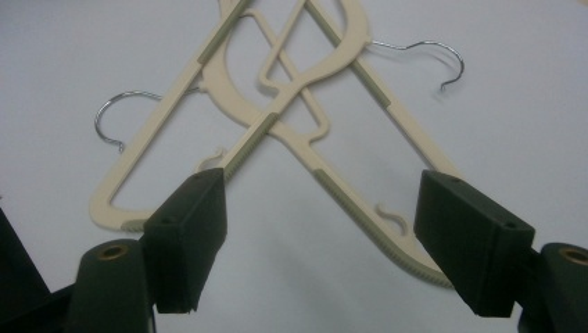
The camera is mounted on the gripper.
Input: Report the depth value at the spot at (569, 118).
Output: Roughly 23.3 centimetres from the viewpoint.
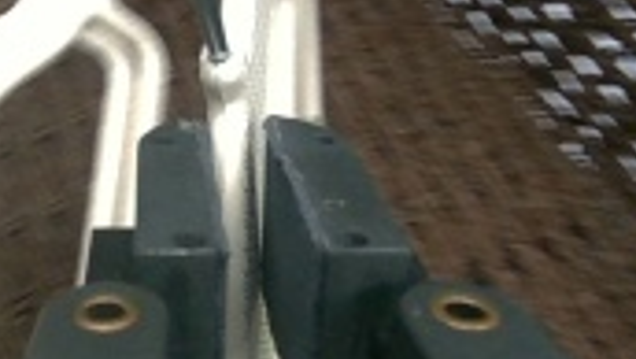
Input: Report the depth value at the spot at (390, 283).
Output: Roughly 8.1 centimetres from the viewpoint.
